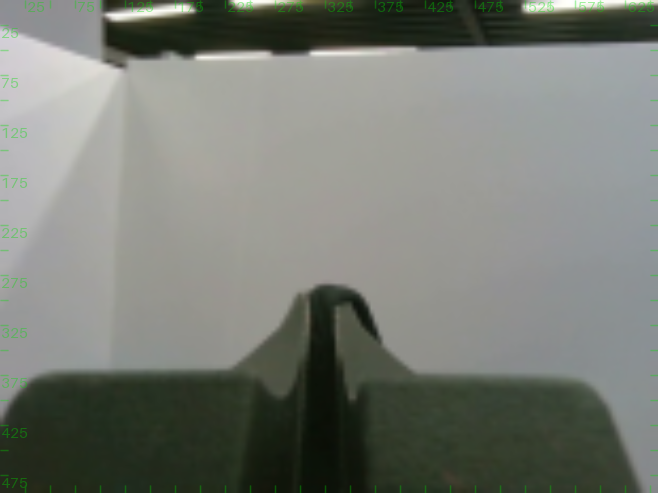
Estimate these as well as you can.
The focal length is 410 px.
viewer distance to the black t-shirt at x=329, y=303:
13.3cm.
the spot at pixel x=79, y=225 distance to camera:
88.9cm.
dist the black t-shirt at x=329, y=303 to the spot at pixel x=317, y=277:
63.7cm.
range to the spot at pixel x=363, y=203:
72.9cm.
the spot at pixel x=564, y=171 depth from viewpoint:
60.6cm.
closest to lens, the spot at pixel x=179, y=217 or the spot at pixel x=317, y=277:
The spot at pixel x=317, y=277.
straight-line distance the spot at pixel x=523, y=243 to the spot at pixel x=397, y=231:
20.3cm.
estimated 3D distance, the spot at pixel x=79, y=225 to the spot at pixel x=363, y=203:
63.7cm.
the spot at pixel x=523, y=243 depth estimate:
63.1cm.
